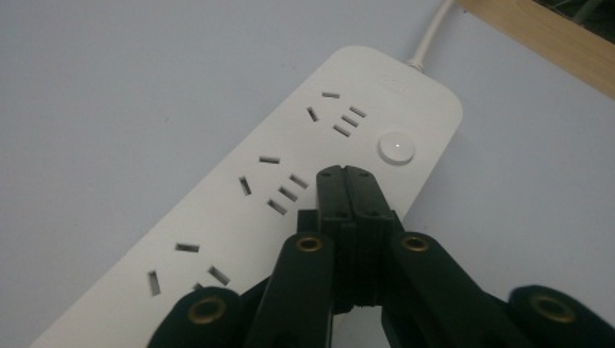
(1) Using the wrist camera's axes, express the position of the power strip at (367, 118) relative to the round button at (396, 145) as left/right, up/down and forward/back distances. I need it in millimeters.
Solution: left 10mm, up 12mm, forward 7mm
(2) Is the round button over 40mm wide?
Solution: no
